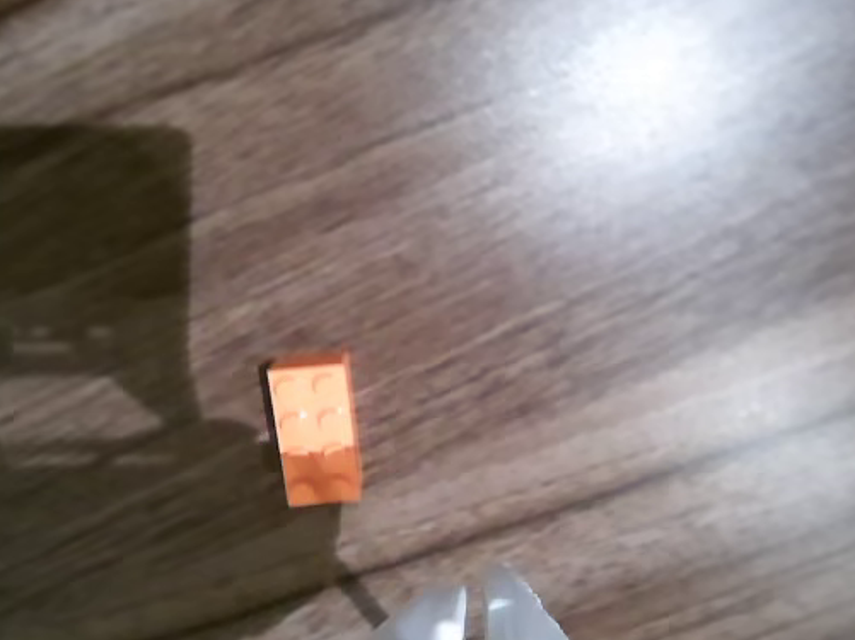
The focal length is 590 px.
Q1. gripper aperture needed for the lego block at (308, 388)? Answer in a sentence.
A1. I'd say 1.8 cm.

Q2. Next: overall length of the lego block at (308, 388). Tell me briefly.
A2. About 3.5 cm.

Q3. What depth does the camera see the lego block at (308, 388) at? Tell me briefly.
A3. Maybe 13.1 cm.

